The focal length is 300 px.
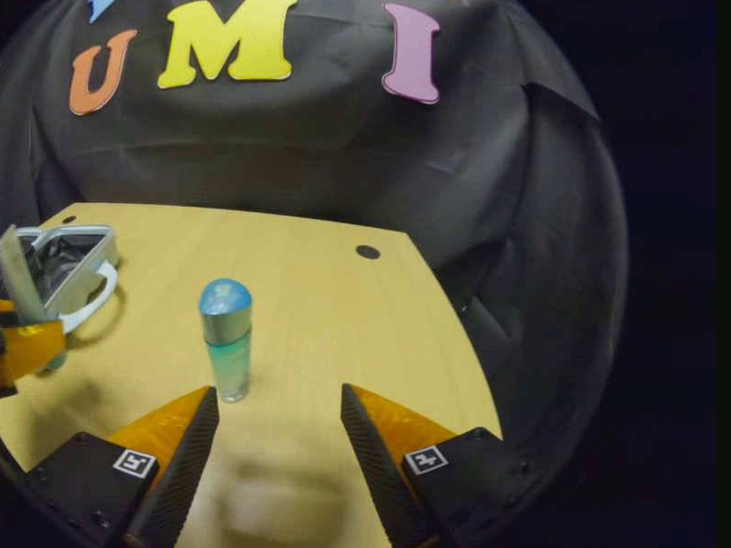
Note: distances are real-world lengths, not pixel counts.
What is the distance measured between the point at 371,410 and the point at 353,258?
47.8cm

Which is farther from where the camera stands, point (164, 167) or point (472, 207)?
point (472, 207)

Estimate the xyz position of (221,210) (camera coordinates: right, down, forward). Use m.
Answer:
(-0.363, -0.187, 0.647)

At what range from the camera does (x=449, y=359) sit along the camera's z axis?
1.313ft

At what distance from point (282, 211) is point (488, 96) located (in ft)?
2.294

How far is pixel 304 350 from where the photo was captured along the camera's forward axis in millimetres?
347

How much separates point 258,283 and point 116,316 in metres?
0.235

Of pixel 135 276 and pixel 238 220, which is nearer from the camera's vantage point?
pixel 135 276

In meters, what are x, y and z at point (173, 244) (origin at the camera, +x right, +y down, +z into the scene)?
(-0.374, -0.066, 0.466)

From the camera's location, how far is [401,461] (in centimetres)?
8.1

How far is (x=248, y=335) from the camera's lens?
0.693 feet

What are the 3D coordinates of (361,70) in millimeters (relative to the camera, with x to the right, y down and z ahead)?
(36, -511, 490)

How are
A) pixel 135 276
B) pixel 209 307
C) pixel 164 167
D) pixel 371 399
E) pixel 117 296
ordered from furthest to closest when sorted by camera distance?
1. pixel 164 167
2. pixel 135 276
3. pixel 117 296
4. pixel 209 307
5. pixel 371 399

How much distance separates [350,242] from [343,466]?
51.7 cm

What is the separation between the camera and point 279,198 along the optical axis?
67.5cm

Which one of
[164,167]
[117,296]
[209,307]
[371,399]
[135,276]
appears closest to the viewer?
[371,399]

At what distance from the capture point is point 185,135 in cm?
51.8

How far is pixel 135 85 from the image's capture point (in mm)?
395

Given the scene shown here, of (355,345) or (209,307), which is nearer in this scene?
(209,307)

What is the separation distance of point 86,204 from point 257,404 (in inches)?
34.86

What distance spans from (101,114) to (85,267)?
0.647m

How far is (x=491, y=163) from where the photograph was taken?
0.707 m

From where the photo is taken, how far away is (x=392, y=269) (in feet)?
1.910
